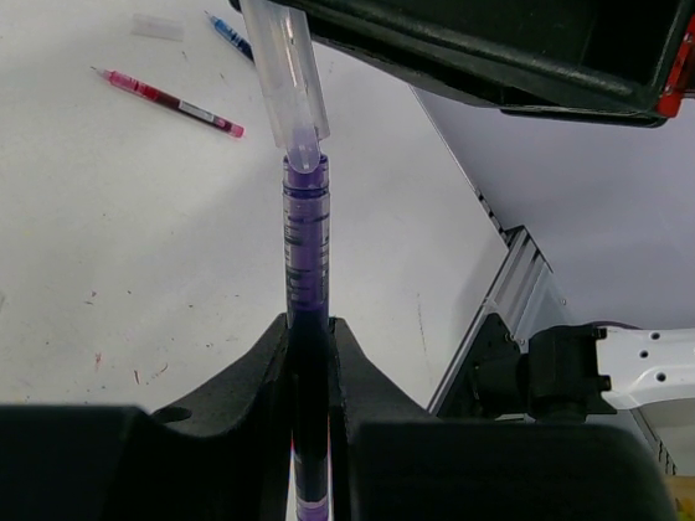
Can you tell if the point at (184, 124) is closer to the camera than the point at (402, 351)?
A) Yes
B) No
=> A)
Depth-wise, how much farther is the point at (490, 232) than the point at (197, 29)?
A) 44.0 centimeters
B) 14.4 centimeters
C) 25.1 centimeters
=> C)
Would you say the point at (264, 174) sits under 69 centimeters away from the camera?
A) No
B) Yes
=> B)
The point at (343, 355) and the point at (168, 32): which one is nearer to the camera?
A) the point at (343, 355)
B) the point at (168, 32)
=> A)
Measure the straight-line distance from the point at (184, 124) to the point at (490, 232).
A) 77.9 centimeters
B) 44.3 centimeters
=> B)
